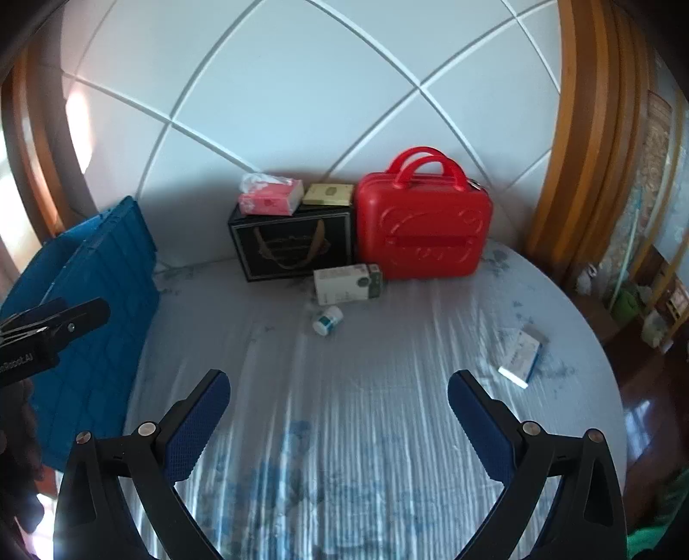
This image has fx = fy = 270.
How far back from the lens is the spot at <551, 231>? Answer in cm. The spot at <551, 231> sits 65.1 cm from the camera.
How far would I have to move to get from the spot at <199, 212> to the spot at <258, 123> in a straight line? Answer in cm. The spot at <199, 212> and the spot at <258, 123> are 28.9 cm apart.
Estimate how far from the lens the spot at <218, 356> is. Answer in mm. The spot at <218, 356> is at a depth of 502 mm.
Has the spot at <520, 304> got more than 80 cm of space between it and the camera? No.
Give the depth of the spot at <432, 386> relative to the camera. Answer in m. The range from the camera to the spot at <432, 386> is 0.437 m.
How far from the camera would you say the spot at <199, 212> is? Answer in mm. From the lens, the spot at <199, 212> is about 628 mm away.
